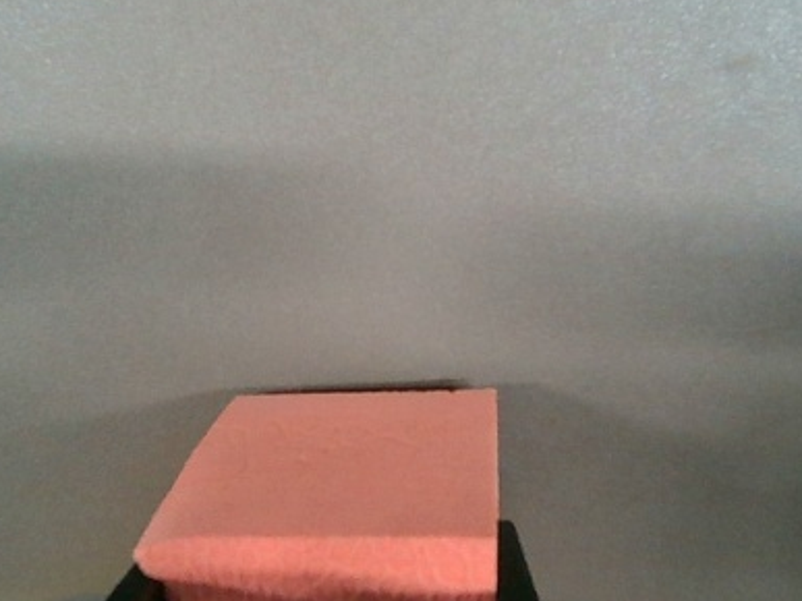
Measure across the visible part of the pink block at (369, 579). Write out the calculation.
True span ≈ 5.5 cm
Edges: (158, 579), (494, 579)
Span in pixels = 494 - 158 = 336 px
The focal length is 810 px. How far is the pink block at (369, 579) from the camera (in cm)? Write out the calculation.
Distance from the camera = focal length × true span / span in pixels = 810 × 5.5 / 336 = 13.3 cm
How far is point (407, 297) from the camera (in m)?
0.19
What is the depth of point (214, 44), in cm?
17.5
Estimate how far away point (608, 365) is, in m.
0.19
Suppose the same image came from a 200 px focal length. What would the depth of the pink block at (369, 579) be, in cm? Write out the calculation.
Distance from the camera = focal length × true span / span in pixels = 200 × 5.5 / 336 = 3.3 cm
